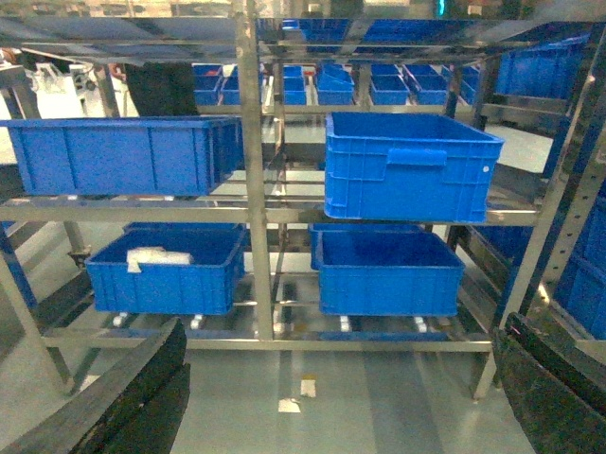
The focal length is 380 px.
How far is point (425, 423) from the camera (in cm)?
113.9
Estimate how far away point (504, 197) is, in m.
1.014
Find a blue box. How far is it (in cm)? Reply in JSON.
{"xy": [419, 167], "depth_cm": 70.3}
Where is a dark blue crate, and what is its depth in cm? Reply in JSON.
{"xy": [199, 288], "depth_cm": 112.0}
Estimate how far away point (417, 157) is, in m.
0.678
